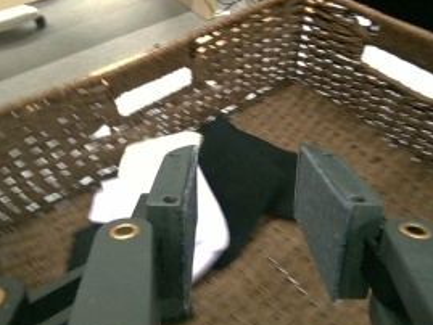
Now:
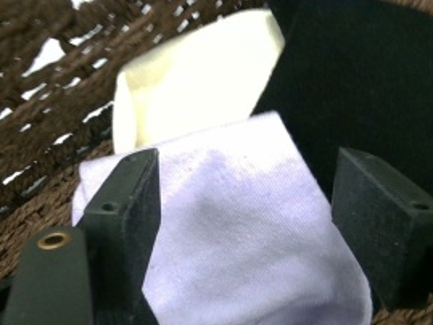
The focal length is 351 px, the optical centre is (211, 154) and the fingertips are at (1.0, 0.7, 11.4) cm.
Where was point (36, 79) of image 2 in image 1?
[94, 140]
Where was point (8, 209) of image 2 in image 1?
[41, 214]
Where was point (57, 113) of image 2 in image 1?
[93, 160]
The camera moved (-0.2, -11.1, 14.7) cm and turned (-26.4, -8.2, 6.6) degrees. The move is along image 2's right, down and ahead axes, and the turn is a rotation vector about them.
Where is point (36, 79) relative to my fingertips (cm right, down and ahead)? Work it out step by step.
Match in image 1: (94, 140)
Lens distortion: small
With the camera's turn undone = (94, 140) rotated by (26.4, 8.2, -6.6) degrees = (127, -21)
Shift in y = -21 - 79 = -100 px
Pixels from centre = -21 - 154 = -175 px
Depth = (focal length · move down - pixels from centre · move ahead) / shift = (351 · (-11.1) - (-175) · 14.7) / (-100) = (-3896.1 - (-2572.5)) / (-100) = -1323.6 / (-100) = 13.2 cm
Right of the camera = (x - centre x) · depth / focal length = (36 - 211) · 13.2 / 351 = -6.6 cm
Down from the camera = (y - centre y) · depth / focal length = (79 - 154) · 13.2 / 351 = -2.8 cm
Offset = (right, down, depth) - fingertips = (-6.6, -2.8, 13.2) - (1.0, 0.7, 11.4) = (-7.6, -3.5, 1.8) cm
Between the fingers? no
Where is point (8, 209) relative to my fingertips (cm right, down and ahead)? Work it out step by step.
Match in image 1: (41, 214)
Lens distortion: small
With the camera's turn undone = (41, 214) rotated by (26.4, 8.2, -6.6) degrees = (96, 66)
Shift in y = 66 - 209 = -143 px
Pixels from centre = 66 - 154 = -88 px
Depth = (focal length · move down - pixels from centre · move ahead) / shift = (351 · (-11.1) - (-88) · 14.7) / (-143) = (-3896.1 - (-1293.6)) / (-143) = -2602.5 / (-143) = 18.2 cm
Right of the camera = (x - centre x) · depth / focal length = (8 - 211) · 18.2 / 351 = -10.5 cm
Down from the camera = (y - centre y) · depth / focal length = (209 - 154) · 18.2 / 351 = 2.9 cm
Offset = (right, down, depth) - fingertips = (-10.5, 2.9, 18.2) - (1.0, 0.7, 11.4) = (-11.5, 2.2, 6.8) cm
Between the fingers? no
